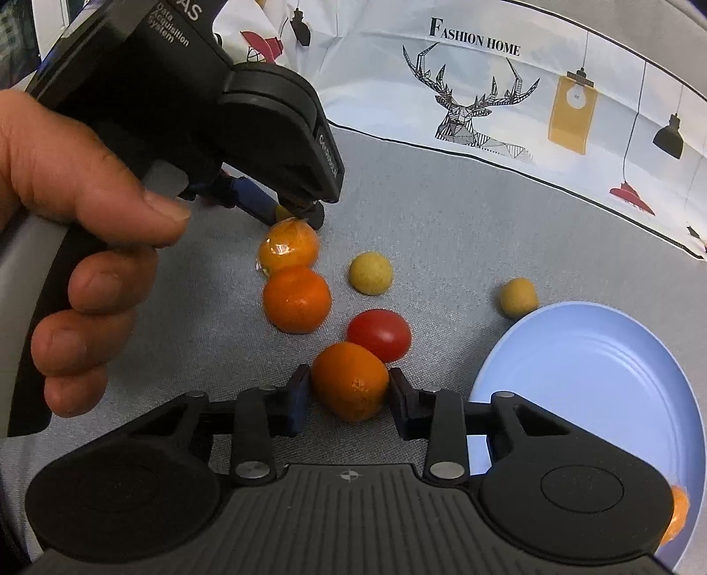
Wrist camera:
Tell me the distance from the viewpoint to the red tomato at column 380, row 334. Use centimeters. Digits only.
16.5
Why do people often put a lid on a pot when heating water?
A lid keeps heat in, so the water boils sooner.
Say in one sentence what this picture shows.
It shows a black gripper closing around a small orange fruit on a cloth-covered surface, with other small round items and a plate nearby.
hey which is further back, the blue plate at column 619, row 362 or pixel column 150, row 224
blue plate at column 619, row 362
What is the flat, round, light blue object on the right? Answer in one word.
Plate
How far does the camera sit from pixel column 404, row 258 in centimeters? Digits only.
22.5
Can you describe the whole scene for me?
A black gripper is around a small orange fruit on a grey cloth, with other small orange, red and yellow round items nearby. A light blue plate sits on the right, and a hand on the left holds a dark device. The far part of the cloth is white, printed with a deer and hanging lamps.
